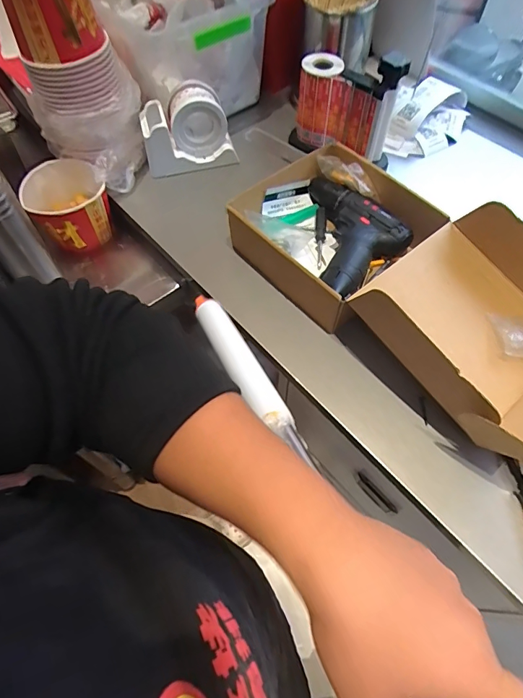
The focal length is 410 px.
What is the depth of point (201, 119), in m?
0.64
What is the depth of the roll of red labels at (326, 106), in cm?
67.3
